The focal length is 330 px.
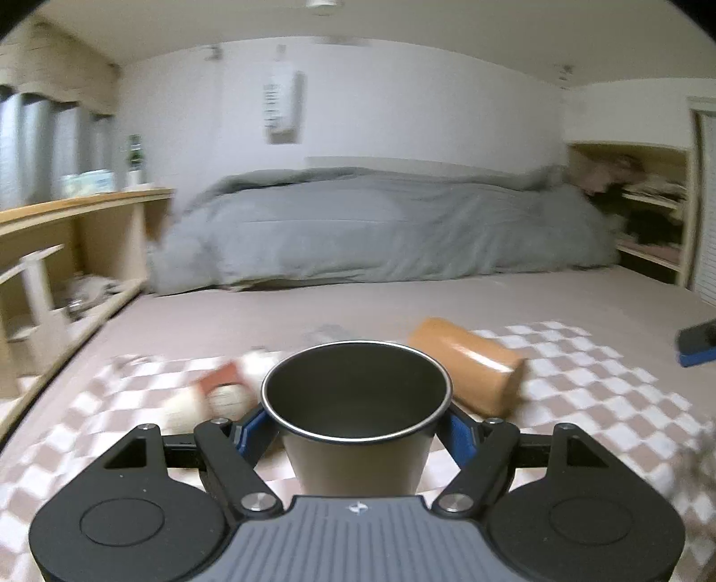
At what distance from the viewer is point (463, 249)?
1.083 meters

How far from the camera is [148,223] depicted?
1.143 meters

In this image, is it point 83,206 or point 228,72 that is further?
point 228,72

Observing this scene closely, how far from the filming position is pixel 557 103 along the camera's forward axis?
128.6cm

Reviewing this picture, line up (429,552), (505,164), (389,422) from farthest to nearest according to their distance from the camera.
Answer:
(505,164) → (389,422) → (429,552)

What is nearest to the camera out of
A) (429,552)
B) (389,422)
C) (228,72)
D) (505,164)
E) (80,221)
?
(429,552)

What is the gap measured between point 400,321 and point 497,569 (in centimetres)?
70.5

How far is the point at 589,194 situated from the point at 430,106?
93.2cm

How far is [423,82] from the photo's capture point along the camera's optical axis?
1167 millimetres

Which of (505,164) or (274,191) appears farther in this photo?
(505,164)

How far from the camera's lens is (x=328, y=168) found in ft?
3.863

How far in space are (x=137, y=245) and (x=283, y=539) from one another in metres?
1.117

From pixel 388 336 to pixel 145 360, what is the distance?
0.454 meters

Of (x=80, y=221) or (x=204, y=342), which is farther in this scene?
(x=80, y=221)

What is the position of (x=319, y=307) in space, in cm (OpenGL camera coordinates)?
(-9.3, 4.5, -81.0)

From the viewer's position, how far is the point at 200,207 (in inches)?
41.34

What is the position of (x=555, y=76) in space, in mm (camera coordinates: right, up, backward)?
(1022, 1285, -1127)

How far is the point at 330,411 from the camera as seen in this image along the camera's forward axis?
6.51 inches

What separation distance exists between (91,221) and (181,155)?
47.5 centimetres

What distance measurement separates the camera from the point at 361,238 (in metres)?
1.001

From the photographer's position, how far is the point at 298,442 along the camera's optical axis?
0.113 meters

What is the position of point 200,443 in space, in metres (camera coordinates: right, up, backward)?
(-0.045, -0.034, -0.084)

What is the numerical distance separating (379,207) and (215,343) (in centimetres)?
72.8
